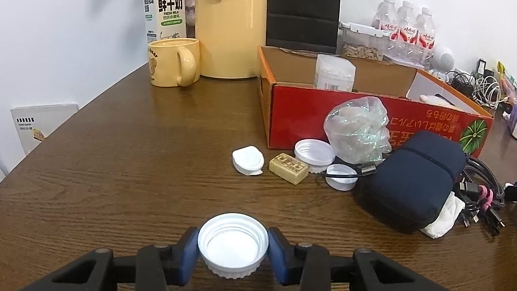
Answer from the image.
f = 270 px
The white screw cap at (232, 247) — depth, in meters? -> 0.131
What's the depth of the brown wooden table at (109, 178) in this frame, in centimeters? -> 24.0
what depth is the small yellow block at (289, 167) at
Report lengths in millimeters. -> 236
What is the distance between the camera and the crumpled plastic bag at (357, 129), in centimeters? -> 21.0
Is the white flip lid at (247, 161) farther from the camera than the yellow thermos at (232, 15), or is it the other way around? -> yellow thermos
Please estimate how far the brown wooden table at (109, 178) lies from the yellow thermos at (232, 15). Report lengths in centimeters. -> 35.2
